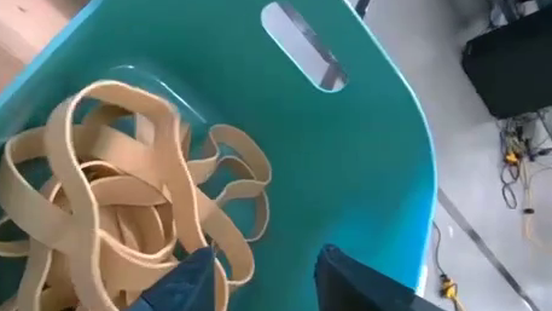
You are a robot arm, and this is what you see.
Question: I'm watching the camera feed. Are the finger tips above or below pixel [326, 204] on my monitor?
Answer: Below.

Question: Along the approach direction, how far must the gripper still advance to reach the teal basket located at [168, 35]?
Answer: 13.7 centimeters.

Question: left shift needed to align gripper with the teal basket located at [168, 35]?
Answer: Yes.

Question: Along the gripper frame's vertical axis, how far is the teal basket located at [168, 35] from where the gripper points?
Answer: 6.2 centimeters up.

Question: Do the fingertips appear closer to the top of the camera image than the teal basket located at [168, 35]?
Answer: No.

